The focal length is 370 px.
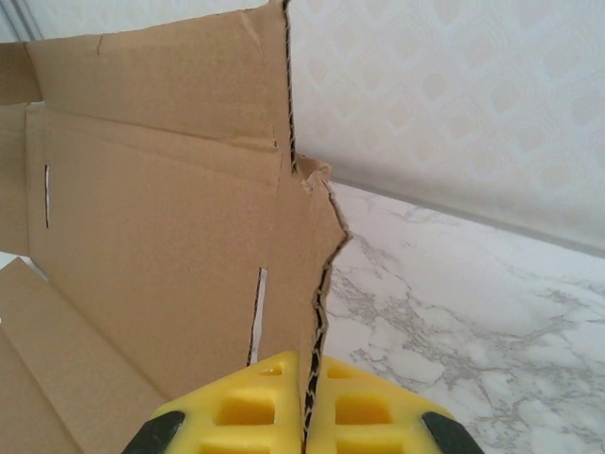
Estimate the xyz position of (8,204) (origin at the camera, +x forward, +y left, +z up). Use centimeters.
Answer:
(32.4, 25.9, 2.2)

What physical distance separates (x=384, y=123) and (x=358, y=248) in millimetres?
146

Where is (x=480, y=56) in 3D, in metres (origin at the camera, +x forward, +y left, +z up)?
(0.323, -0.156, 0.152)

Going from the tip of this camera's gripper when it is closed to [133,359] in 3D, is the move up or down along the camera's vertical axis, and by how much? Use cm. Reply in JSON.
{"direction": "down", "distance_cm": 4.9}

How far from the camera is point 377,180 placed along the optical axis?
1.499ft

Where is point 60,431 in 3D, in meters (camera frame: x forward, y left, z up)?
(0.229, 0.150, -0.125)

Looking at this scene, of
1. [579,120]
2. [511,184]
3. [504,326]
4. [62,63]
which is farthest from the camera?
[511,184]

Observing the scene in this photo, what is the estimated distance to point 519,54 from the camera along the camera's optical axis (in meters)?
0.308

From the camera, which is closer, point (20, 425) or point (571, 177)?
point (20, 425)

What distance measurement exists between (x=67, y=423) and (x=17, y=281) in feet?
0.525

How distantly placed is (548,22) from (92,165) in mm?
351

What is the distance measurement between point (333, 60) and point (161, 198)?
27.9 centimetres

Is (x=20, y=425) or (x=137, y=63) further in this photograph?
(x=20, y=425)

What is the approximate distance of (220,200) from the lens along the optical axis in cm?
16.5

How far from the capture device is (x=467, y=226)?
38.5cm

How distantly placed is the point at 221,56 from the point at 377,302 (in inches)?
9.44

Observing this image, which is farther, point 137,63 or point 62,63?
point 62,63

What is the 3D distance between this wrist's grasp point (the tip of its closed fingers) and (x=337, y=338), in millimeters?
211

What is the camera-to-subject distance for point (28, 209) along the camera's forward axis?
32.8cm

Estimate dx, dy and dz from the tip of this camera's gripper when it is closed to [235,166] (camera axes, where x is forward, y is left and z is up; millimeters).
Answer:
(63, 29, 63)

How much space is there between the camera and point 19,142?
30.5cm

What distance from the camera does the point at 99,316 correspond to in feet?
0.866

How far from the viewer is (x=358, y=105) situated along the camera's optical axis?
41.3cm

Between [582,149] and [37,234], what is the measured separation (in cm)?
48.9

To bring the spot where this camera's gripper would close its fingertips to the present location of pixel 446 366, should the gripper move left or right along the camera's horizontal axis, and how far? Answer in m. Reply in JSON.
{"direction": "right", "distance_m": 0.106}

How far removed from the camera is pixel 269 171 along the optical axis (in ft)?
0.466

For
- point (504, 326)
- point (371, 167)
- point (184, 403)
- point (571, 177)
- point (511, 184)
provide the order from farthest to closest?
point (371, 167) > point (511, 184) > point (571, 177) > point (504, 326) > point (184, 403)
